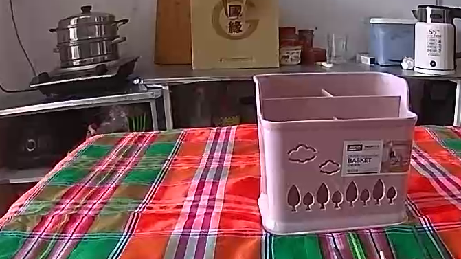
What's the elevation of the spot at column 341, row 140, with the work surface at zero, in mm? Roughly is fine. 86
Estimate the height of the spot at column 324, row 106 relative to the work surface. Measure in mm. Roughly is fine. 108
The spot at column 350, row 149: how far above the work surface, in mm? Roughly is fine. 78
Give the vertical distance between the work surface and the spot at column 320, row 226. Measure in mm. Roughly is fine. 0
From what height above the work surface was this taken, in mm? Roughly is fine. 199
